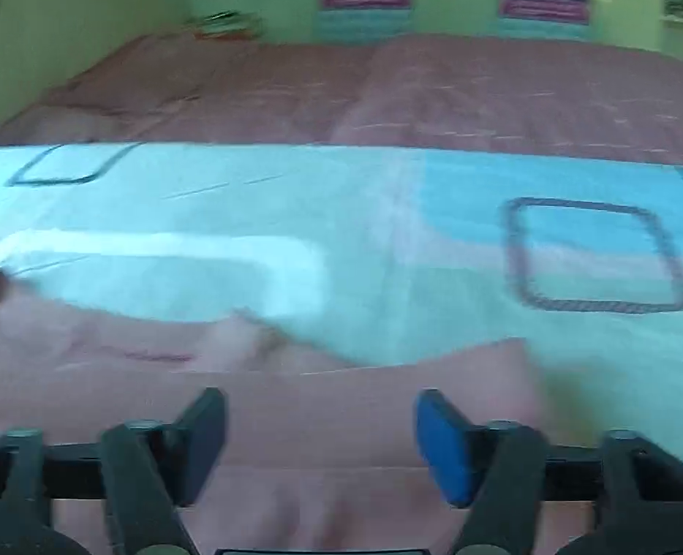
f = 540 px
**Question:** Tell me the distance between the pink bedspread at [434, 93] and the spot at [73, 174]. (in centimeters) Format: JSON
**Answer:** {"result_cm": 90.8}

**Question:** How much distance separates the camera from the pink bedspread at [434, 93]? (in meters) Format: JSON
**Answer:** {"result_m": 1.152}

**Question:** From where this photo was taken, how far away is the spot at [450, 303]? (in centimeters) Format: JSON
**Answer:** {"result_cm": 26.9}

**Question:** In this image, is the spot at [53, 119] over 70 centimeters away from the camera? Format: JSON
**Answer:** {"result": true}

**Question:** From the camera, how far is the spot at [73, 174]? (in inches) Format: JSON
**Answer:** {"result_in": 16.6}

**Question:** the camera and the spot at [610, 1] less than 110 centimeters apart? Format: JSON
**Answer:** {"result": false}

